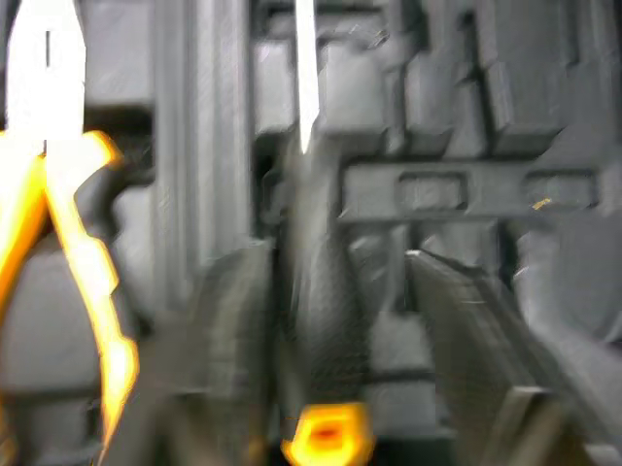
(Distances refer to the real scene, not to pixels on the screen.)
Distance (pixel column 498, row 154, pixel column 289, row 294) = 9cm
pixel column 498, row 154 observed depth = 13cm
pixel column 12, row 136 distance from viewpoint = 11cm
lens-to-pixel column 476, row 59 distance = 12cm
distance pixel column 240, row 70 to pixel column 511, row 106 = 8cm
pixel column 511, row 106 depth (from camera) = 12cm
